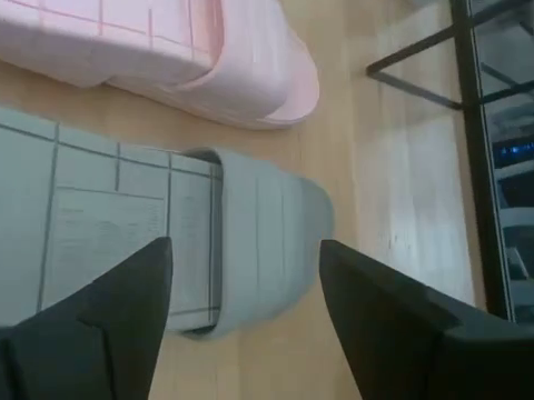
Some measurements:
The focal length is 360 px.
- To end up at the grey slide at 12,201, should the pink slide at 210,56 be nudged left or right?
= left
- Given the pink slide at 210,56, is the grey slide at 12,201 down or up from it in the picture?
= down
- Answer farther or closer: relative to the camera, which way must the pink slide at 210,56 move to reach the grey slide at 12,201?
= closer
